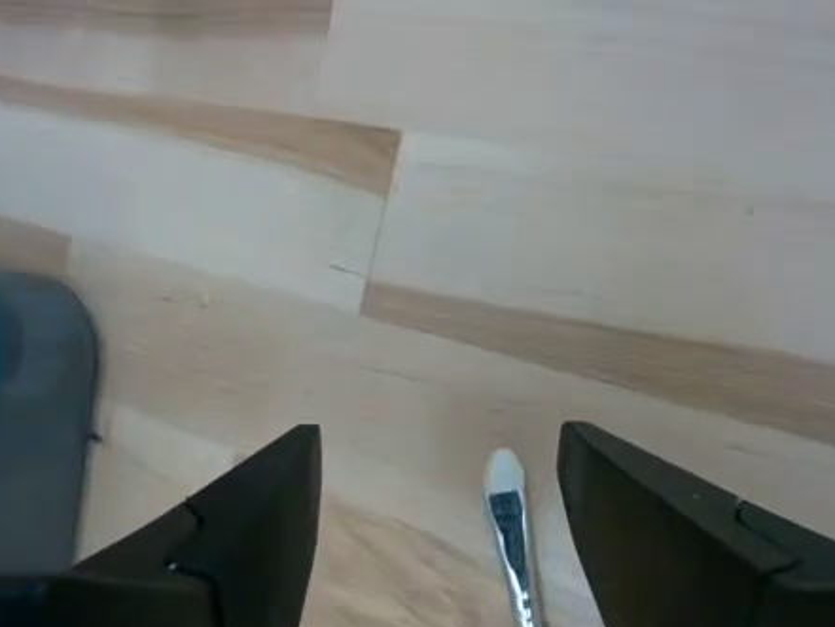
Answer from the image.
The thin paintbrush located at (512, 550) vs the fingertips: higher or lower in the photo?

lower

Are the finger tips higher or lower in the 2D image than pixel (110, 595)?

higher

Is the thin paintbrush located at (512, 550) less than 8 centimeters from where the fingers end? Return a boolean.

true

